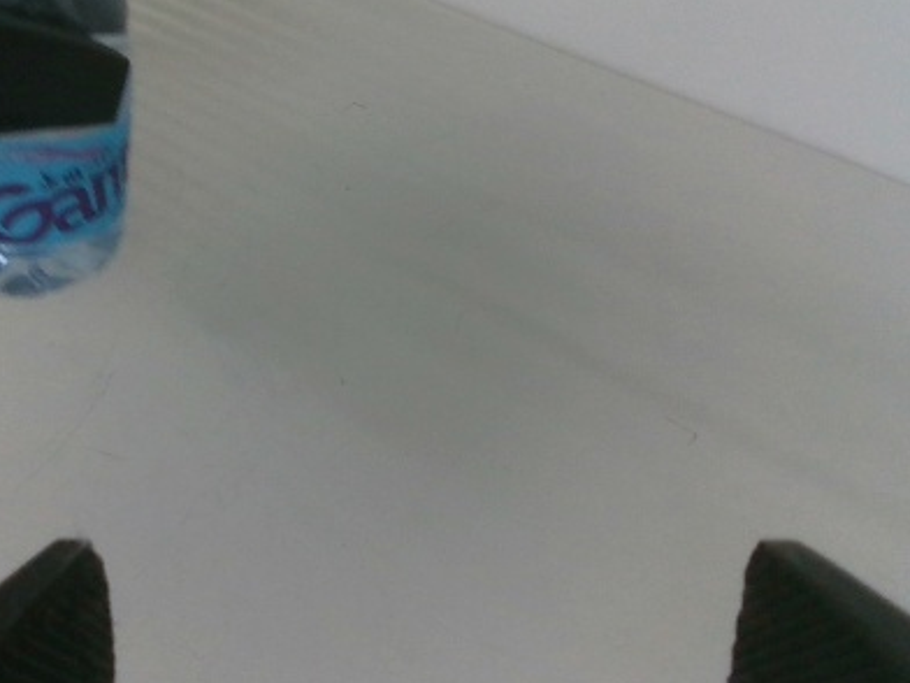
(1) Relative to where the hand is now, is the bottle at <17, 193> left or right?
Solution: Left.
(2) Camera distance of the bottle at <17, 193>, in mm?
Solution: About 286 mm.
